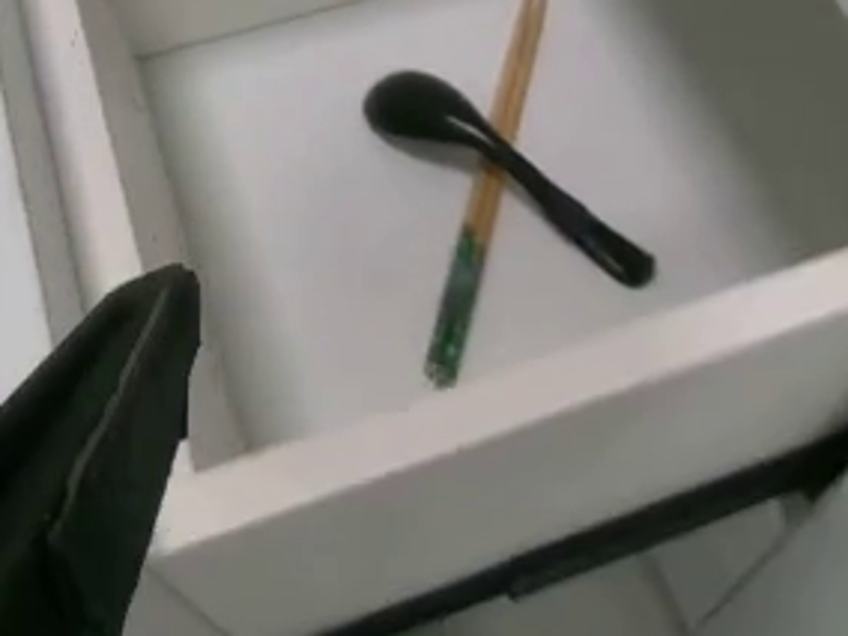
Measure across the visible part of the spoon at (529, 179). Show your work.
True size ≈ 16.2 cm
Edge pixels: (375, 83), (653, 257)
Size in the image = sqrt((653 - 375)^2 + (257 - 83)^2) = 328 px
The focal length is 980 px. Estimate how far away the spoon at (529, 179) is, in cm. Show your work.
Distance from the camera = focal length * true size / size in the image = 980 * 16.2 / 328 = 48.4 cm
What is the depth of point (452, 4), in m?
0.53
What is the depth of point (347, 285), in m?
0.45
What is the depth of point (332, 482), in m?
0.26
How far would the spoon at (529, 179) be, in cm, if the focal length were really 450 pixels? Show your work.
Distance from the camera = focal length * true size / size in the image = 450 * 16.2 / 328 = 22.2 cm
